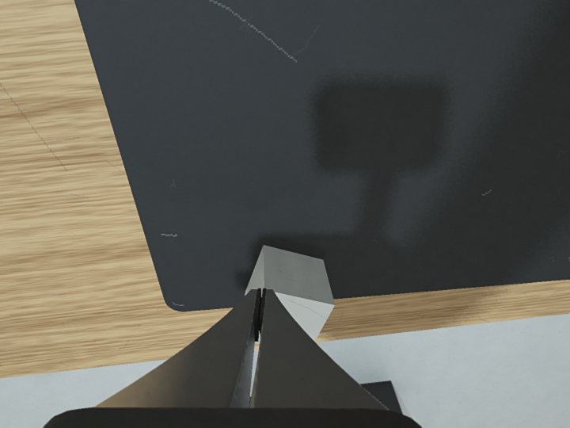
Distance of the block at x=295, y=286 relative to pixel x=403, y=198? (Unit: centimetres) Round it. That's roughly 8 centimetres.
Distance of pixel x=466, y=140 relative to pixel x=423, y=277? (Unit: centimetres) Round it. That's roughly 9 centimetres.
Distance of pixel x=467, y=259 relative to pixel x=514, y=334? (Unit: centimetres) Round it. That's roughly 172 centimetres.
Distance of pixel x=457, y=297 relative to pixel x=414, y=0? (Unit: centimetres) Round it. That's roughly 18 centimetres.
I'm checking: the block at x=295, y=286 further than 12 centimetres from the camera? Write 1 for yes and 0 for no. 1
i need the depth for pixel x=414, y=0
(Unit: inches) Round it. About 6 inches.
